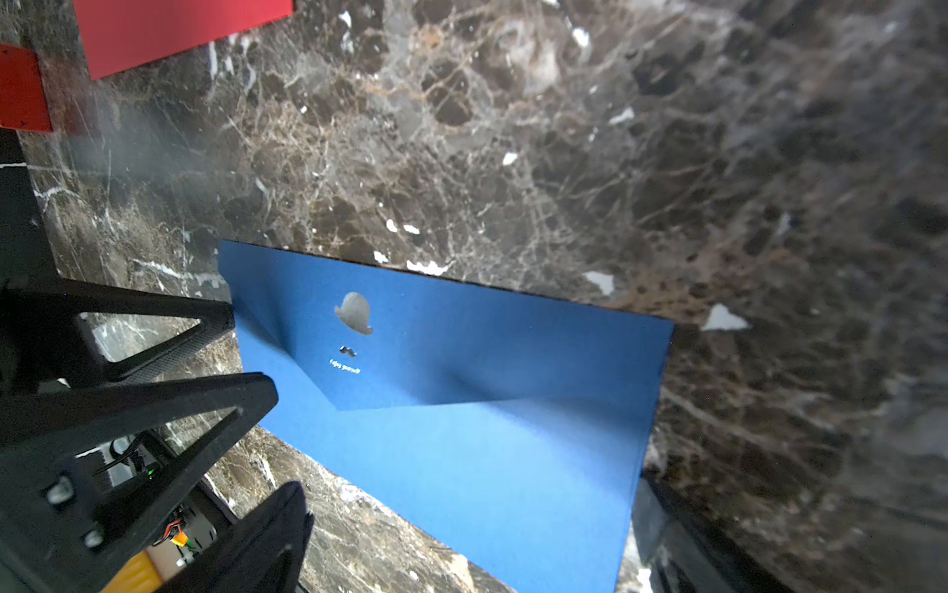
| depth reading for the envelope at (462,409) (inches) | 4.8 |
